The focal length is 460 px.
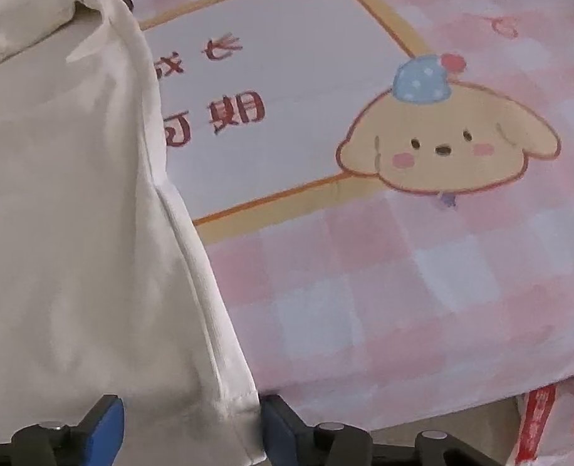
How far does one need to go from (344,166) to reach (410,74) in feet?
0.24

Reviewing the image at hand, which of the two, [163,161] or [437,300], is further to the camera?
[163,161]

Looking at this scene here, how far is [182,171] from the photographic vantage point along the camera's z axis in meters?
0.22

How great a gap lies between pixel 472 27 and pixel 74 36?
292 millimetres

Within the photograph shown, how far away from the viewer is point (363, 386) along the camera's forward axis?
15.2cm

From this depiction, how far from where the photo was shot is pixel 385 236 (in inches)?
7.09

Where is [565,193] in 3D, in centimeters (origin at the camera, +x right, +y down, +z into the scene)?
(12.2, -2.0, 17.7)

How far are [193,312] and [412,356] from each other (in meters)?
0.08

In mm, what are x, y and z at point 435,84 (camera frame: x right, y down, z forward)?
(78, -76, 223)

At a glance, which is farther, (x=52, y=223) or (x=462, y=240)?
(x=52, y=223)

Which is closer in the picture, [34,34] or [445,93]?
[445,93]

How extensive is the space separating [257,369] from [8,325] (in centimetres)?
12.1

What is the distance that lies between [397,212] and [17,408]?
0.18 m

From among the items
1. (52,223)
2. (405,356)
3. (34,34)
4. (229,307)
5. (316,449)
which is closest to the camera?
(316,449)

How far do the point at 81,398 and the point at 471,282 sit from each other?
0.15m

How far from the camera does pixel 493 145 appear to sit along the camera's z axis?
0.644ft

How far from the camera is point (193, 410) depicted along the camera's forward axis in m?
0.15

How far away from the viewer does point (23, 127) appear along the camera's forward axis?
26.6 cm

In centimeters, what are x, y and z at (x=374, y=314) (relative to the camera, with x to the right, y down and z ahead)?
(3.2, 2.8, 16.3)

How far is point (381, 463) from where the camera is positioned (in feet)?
0.28

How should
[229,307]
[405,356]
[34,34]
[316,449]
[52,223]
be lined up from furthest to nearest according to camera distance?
[34,34]
[52,223]
[229,307]
[405,356]
[316,449]

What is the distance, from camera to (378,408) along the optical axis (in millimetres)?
154

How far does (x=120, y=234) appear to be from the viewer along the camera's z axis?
0.20 m
